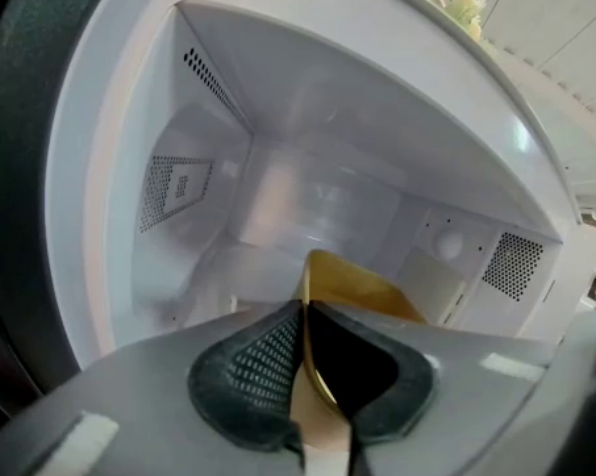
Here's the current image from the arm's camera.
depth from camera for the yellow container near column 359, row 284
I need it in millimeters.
around 204 millimeters
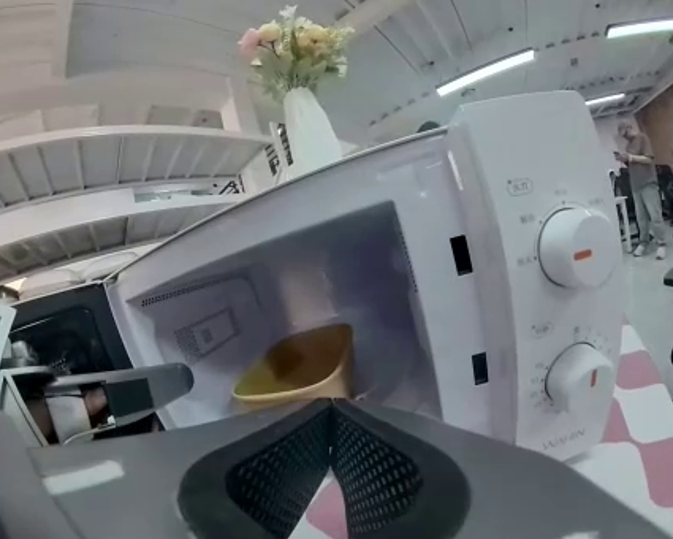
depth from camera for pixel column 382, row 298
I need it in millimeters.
around 409 millimeters
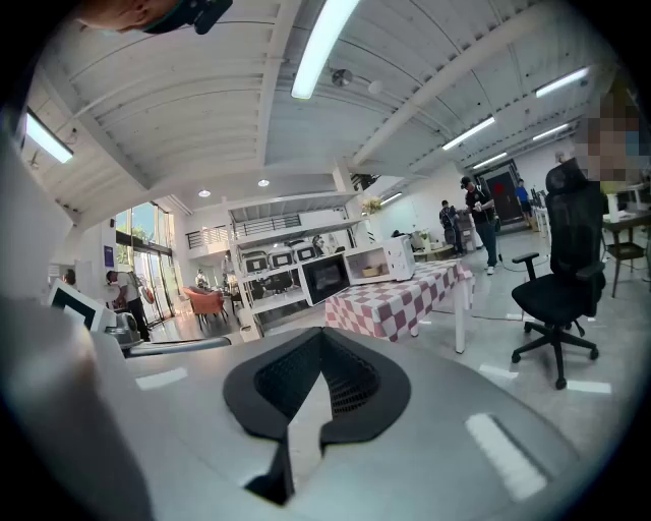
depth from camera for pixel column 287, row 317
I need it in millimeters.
around 2333 millimeters
